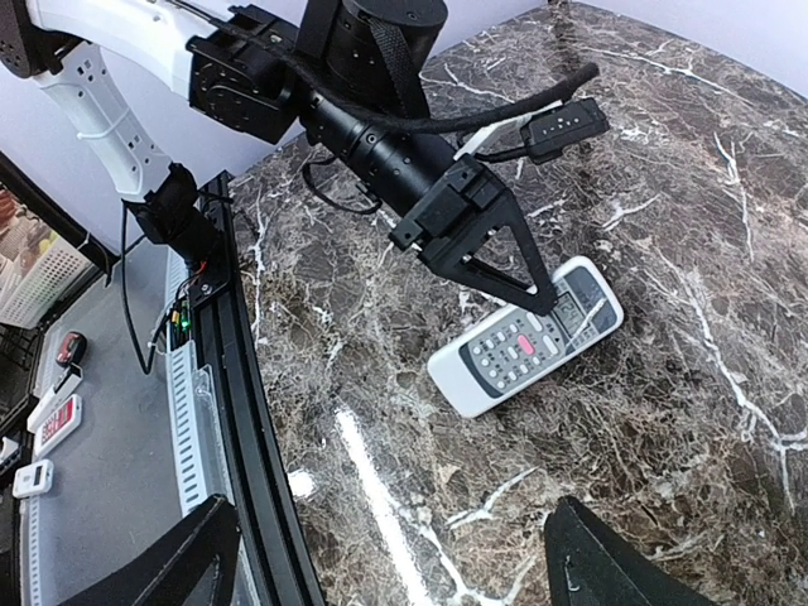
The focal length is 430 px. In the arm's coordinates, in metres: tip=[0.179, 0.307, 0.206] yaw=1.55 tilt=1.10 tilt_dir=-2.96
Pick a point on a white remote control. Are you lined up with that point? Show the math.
White remote control: at (514, 347)
Spot straight below the gripper: (508, 548)
Offset right in the image ≈ 0.022 m
Offset up in the image ≈ 0.126 m
Image right, in the arm's axes = (cos(yaw), sin(yaw)) = (cos(1.55), sin(1.55)) = (0.021, 1.000)
Image up, in the arm's axes = (-sin(yaw), cos(yaw)) = (-1.000, 0.021)
Move = offset right · image right + offset up · image up = 0.022 · (0.021, 1.000) + 0.126 · (-1.000, 0.021) = (-0.126, 0.025) m
Goal = tip + move = (0.179, 0.307) + (-0.126, 0.025) = (0.053, 0.332) m
Length of the move = √((-0.126)² + 0.025²) = 0.128 m
Lined up (within 0.02 m)? 0.128 ≥ 0.02, so no
